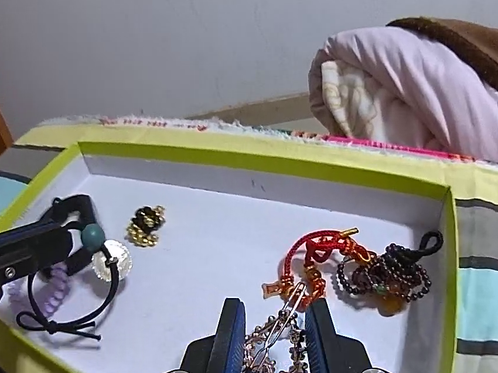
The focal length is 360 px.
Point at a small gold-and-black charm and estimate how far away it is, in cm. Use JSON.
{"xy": [146, 225], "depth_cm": 21.2}
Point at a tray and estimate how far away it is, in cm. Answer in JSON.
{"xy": [447, 272], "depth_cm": 15.1}
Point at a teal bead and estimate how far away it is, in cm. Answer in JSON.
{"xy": [93, 232], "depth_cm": 17.8}
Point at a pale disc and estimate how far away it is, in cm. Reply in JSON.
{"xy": [112, 264], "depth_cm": 18.0}
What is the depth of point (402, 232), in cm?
20.2
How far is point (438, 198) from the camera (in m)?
0.186
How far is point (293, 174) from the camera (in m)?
0.215
